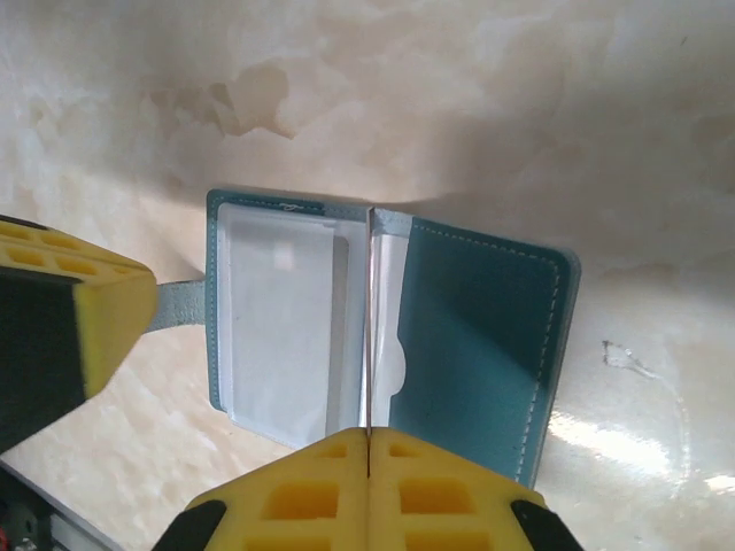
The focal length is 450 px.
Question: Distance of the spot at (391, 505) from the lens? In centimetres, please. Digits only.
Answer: 6.3

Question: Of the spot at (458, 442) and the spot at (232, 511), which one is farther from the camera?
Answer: spot at (458, 442)

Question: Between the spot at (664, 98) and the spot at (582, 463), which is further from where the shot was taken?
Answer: spot at (582, 463)

